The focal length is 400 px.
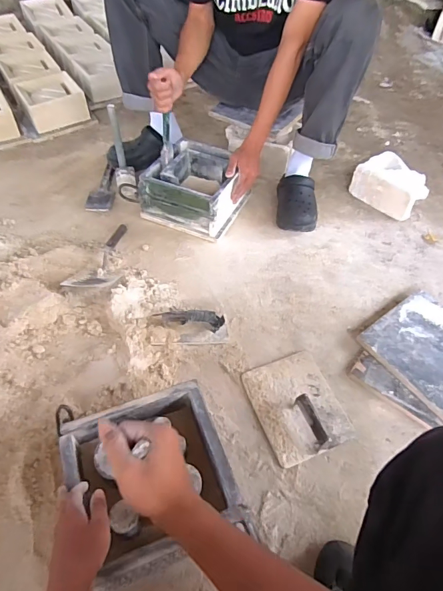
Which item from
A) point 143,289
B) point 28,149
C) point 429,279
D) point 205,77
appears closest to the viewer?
point 143,289

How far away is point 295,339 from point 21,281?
0.65 metres

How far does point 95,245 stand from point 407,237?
0.87 metres

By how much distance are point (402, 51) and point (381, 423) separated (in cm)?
204.4

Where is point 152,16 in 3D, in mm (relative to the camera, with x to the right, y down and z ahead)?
(-182, -737, 1057)

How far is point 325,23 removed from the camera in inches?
33.24

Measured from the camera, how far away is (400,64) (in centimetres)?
200.1

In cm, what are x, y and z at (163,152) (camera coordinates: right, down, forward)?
(-15.3, -37.9, 106.0)

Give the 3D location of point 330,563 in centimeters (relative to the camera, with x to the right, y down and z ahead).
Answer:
(17.2, 42.2, 63.0)

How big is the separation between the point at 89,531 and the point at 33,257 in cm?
72.9

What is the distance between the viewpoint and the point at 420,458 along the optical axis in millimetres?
367

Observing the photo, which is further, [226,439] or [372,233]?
[372,233]

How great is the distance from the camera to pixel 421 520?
341mm

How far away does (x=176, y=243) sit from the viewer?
106.6cm

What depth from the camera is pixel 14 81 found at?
1.48m

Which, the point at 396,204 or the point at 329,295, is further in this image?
the point at 396,204

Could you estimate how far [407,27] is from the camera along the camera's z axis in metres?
2.13

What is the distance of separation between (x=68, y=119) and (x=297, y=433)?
1.32 metres

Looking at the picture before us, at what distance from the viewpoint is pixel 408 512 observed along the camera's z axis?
1.151 feet

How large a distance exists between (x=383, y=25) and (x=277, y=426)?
237.8 cm

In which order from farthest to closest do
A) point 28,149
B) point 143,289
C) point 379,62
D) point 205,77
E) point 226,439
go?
point 379,62 → point 28,149 → point 205,77 → point 143,289 → point 226,439

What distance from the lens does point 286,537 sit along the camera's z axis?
0.68 meters

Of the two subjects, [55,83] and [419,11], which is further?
[419,11]
